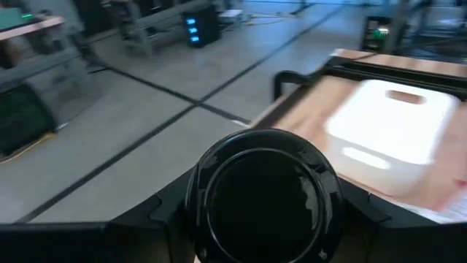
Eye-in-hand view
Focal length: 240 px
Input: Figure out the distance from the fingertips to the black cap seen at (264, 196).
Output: about 4.4 centimetres
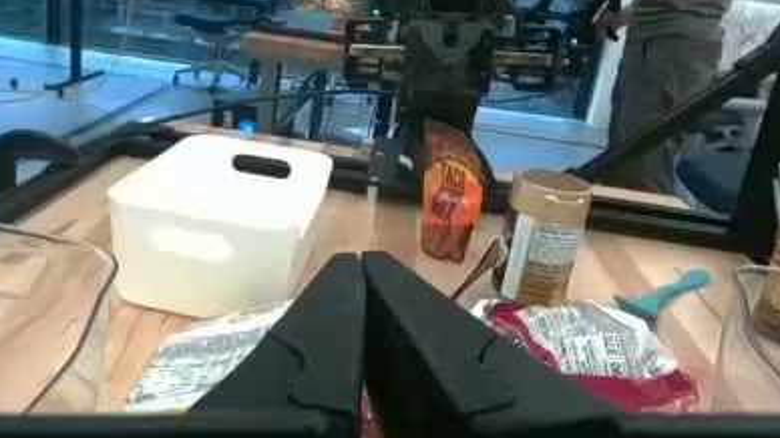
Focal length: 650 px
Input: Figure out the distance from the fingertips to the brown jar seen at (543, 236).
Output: about 41.6 centimetres
